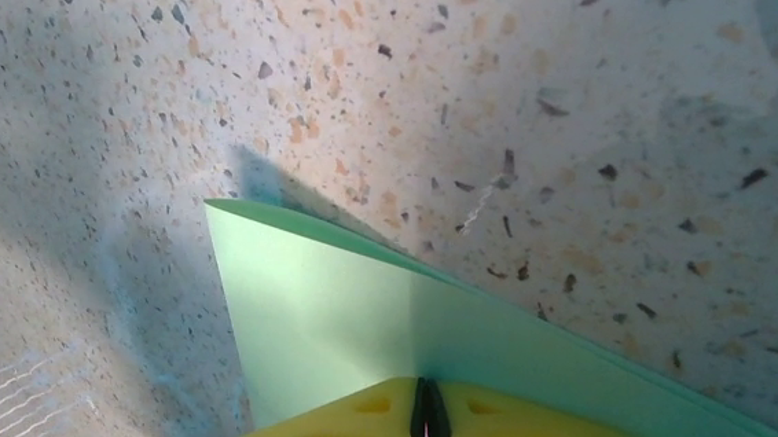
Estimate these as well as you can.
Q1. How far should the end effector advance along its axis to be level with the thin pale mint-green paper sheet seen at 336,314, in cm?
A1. about 1.2 centimeters

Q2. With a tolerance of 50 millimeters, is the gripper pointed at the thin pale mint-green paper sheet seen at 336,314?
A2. yes

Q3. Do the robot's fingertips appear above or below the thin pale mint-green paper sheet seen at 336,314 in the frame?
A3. below

